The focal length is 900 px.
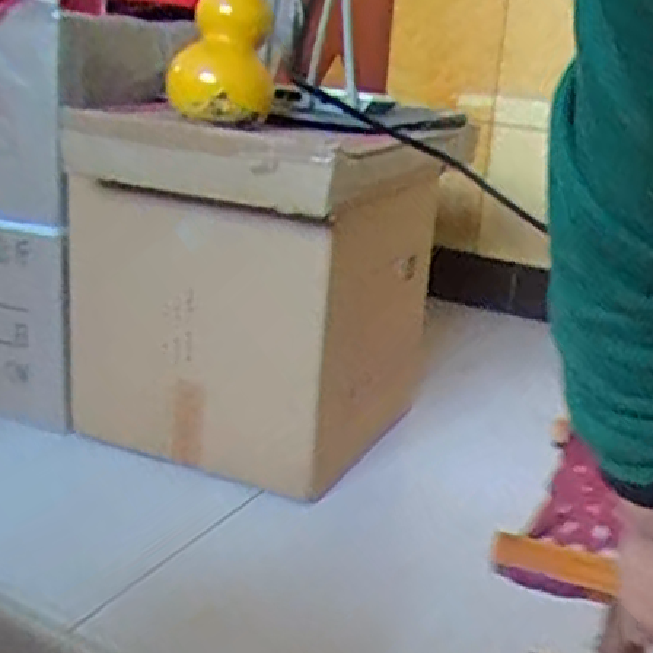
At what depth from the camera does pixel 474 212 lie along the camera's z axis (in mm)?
1898

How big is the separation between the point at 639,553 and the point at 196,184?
62.5 cm

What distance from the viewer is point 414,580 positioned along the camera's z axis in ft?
4.12

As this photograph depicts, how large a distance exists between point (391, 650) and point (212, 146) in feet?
2.31

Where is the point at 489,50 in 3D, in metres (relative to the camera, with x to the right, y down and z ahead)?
(0.337, -0.573, 1.873)

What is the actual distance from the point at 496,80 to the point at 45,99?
985 mm

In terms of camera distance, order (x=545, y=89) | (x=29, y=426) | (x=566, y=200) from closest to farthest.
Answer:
(x=566, y=200) → (x=29, y=426) → (x=545, y=89)

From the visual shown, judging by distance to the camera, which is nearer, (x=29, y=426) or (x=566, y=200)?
(x=566, y=200)

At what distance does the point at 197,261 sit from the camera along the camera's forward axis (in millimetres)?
1153

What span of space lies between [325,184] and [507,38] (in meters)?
1.06

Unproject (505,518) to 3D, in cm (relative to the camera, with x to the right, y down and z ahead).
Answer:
(27.3, 29.3, 136.8)

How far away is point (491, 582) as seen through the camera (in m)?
1.31

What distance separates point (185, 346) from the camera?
1.18 m

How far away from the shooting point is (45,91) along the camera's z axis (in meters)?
1.27

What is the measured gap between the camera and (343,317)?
1179mm

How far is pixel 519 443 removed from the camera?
1.43m

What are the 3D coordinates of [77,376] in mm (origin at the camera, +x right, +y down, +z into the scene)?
(-333, 68, 1224)

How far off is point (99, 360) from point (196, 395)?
14.6 centimetres

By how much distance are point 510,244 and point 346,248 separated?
970 millimetres

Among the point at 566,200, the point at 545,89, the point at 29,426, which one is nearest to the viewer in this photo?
the point at 566,200

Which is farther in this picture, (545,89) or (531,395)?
(545,89)

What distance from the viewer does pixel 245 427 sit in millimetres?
1164

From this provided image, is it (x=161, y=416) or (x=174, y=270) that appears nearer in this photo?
(x=174, y=270)
